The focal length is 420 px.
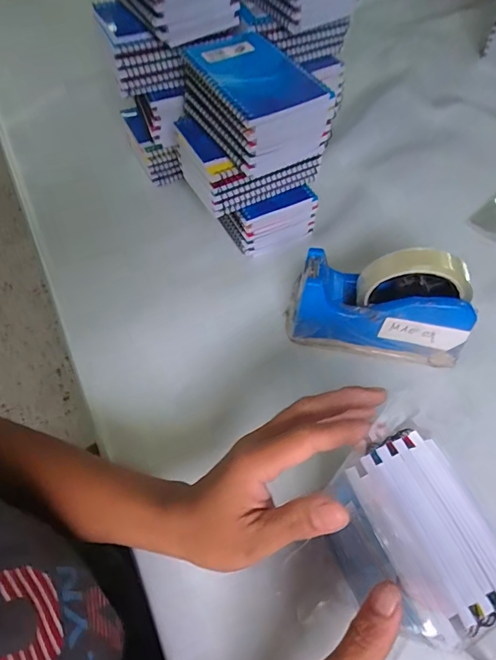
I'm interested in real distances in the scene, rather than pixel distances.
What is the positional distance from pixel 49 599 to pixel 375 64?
80.1cm

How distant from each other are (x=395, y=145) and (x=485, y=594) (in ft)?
1.821

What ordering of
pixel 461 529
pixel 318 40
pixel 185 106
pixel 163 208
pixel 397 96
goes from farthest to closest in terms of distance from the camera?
1. pixel 397 96
2. pixel 163 208
3. pixel 318 40
4. pixel 185 106
5. pixel 461 529

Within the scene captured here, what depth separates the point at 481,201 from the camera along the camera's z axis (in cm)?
53.6

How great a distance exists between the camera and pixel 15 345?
141.4 cm

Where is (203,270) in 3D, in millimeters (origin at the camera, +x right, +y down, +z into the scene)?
(-51, -68, 485)

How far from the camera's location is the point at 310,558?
329 millimetres

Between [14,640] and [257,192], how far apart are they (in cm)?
39.8

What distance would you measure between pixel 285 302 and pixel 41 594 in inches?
12.57

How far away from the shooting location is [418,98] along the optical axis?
0.649 m

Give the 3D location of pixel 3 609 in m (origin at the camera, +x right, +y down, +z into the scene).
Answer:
(-0.114, 0.130, 0.197)

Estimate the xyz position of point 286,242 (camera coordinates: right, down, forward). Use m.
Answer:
(0.045, -0.103, 0.498)

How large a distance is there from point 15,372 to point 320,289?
1.241 meters

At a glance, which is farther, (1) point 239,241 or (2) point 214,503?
(1) point 239,241

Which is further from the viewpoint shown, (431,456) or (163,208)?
(163,208)

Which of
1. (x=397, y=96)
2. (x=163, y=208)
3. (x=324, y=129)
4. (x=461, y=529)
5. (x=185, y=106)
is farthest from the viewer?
(x=397, y=96)

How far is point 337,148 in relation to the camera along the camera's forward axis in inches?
22.46

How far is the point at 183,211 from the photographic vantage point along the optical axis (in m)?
0.580

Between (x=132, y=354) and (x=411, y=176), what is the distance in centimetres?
42.7

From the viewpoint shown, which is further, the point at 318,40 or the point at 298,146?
the point at 318,40

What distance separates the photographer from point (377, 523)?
22.1 centimetres

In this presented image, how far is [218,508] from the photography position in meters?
0.236

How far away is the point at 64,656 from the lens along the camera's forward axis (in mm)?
210
